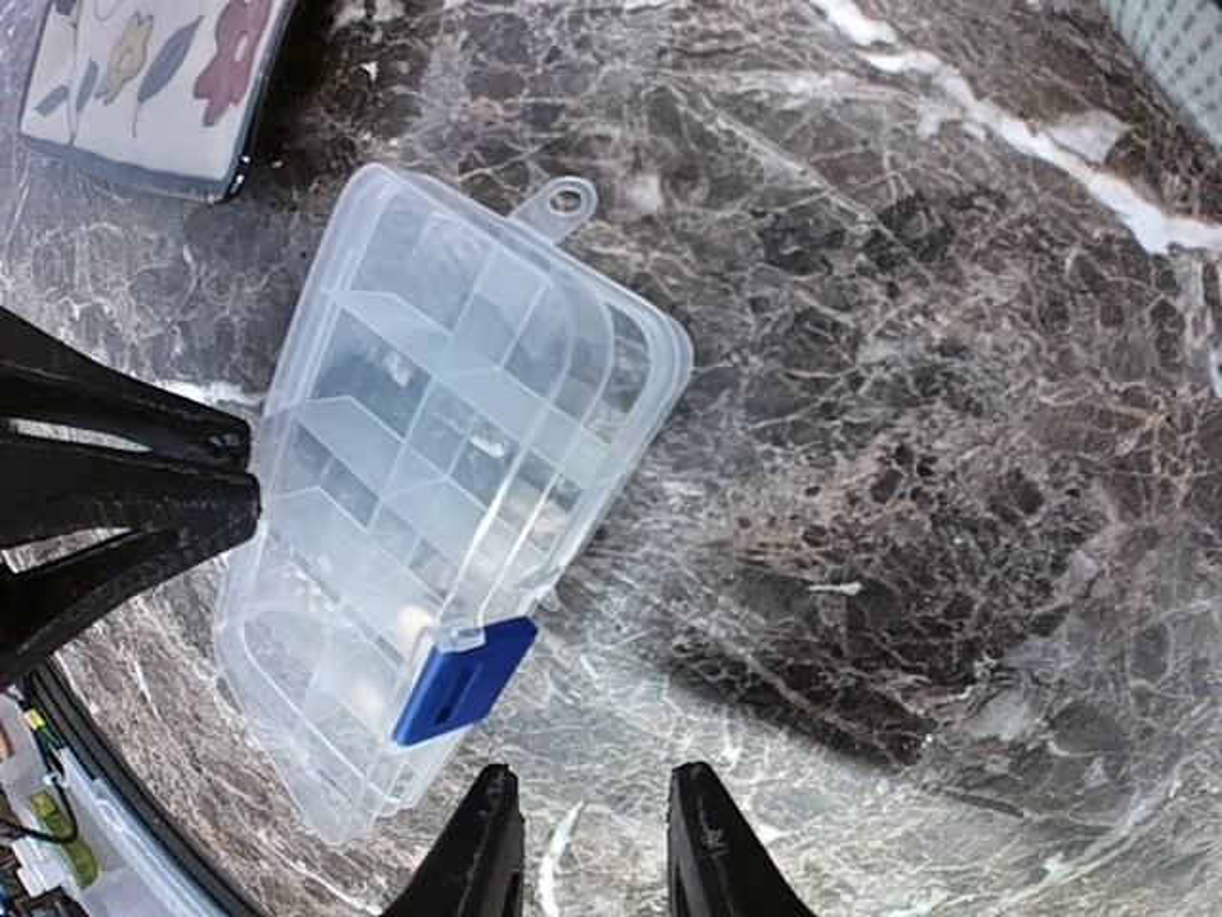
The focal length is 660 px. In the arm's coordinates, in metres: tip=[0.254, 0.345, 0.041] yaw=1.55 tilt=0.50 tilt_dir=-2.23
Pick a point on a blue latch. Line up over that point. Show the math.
Blue latch: pixel (461, 686)
Where the gripper would land: (653, 711)
Gap right in the picture ≈ -0.019 m
Gap up in the picture ≈ 0.018 m
Picture right, in the arm's axes = (cos(yaw), sin(yaw)) = (cos(1.55), sin(1.55)) = (0.021, 1.000)
Picture up, in the arm's axes = (-sin(yaw), cos(yaw)) = (-1.000, 0.021)
Move = gap right * picture right + gap up * picture up = -0.019 * (0.021, 1.000) + 0.018 * (-1.000, 0.021) = (-0.018, -0.019) m
Target = tip + move = (0.254, 0.345) + (-0.018, -0.019) = (0.236, 0.326) m
Distance to move = sqrt((-0.018)^2 + (-0.019)^2) = 0.026 m
Lined up before moving (within 0.02 m)? 0.026 >= 0.02, so no
